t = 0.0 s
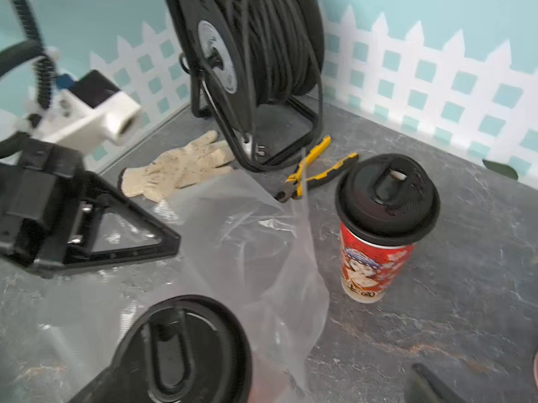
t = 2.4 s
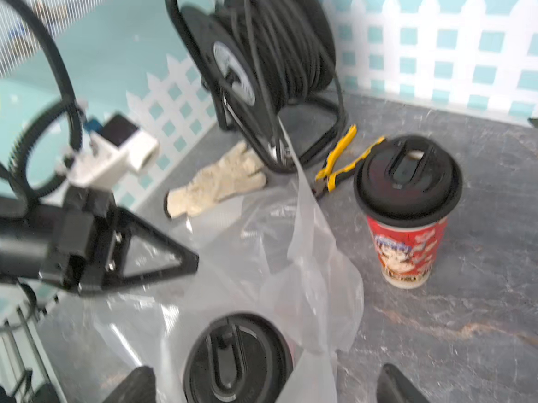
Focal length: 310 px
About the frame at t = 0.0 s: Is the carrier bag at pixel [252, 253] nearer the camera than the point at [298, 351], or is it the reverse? the point at [298, 351]
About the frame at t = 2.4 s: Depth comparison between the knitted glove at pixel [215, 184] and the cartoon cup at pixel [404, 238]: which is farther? the knitted glove
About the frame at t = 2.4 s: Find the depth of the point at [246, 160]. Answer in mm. 616 millimetres
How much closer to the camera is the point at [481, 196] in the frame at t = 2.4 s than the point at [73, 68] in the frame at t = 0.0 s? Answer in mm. 144 millimetres
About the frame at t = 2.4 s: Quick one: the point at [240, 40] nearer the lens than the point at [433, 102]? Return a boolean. true
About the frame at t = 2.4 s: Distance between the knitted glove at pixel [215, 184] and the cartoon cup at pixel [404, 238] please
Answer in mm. 405 millimetres
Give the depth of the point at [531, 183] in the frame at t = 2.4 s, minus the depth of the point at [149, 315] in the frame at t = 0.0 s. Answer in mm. 224 millimetres
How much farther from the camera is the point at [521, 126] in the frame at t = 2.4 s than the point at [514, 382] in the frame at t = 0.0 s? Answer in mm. 138 millimetres
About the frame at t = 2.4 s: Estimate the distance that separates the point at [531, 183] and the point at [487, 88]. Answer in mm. 173 millimetres
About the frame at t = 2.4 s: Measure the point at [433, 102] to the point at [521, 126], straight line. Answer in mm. 147 millimetres
